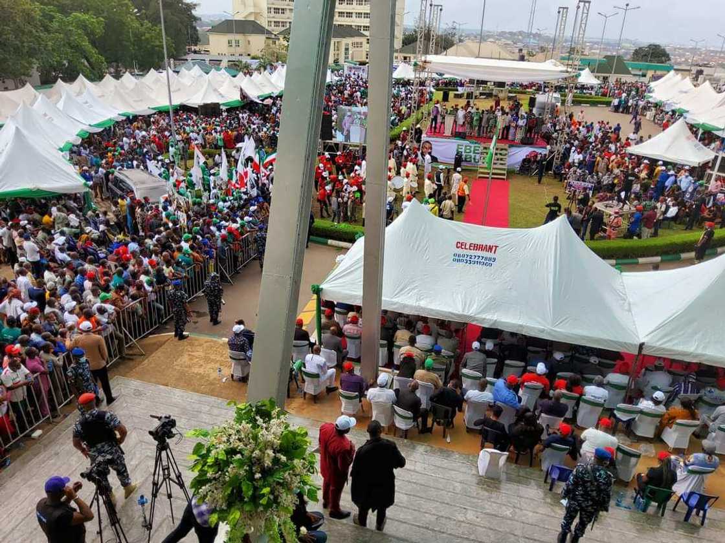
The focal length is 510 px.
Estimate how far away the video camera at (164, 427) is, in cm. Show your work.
Opposite edges: (162, 415), (162, 443)
Actual size ≈ 29.7 cm
Apparent size = 443 − 415 = 28 px
Distance = focal length × actual size / apparent size = 510 × 29.7 / 28 = 541.0 cm
